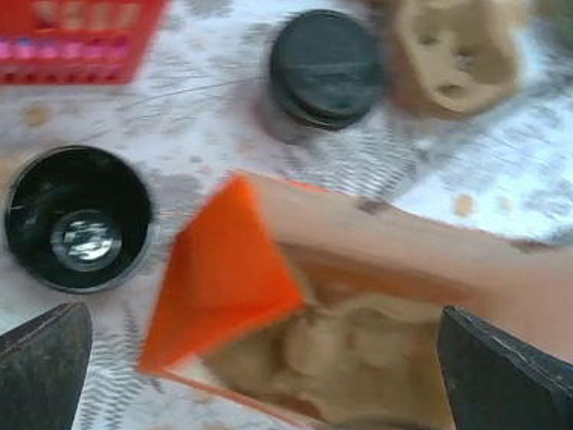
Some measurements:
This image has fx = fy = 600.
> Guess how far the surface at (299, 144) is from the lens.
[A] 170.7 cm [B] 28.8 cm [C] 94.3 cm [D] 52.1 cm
D
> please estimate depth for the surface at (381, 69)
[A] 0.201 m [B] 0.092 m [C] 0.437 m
C
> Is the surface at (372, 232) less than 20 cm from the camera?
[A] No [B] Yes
A
